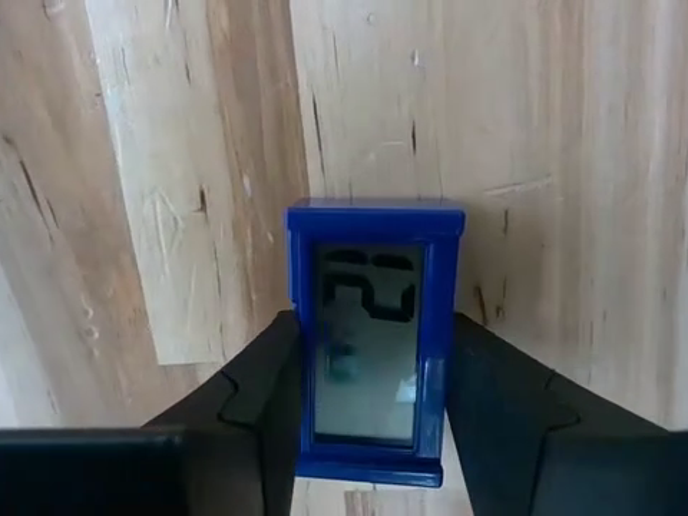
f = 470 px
Q1. Is the surface at 271,313 more distant from the camera than 200 millimeters?
[A] Yes
[B] No
A1. [B] No

Q2. Can you tell how far the surface at 232,123 is from the camera?
[A] 154 millimeters
[B] 97 millimeters
A2. [B] 97 millimeters

Q3. Say the depth of the surface at 632,182.
[A] 96 millimeters
[B] 63 millimeters
A3. [A] 96 millimeters

